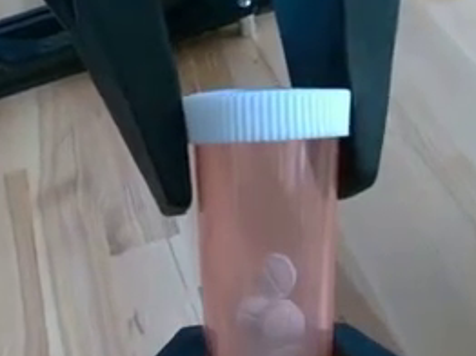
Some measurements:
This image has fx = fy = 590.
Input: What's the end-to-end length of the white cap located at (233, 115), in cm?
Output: 2.5
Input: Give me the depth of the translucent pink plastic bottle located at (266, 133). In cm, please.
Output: 8.5
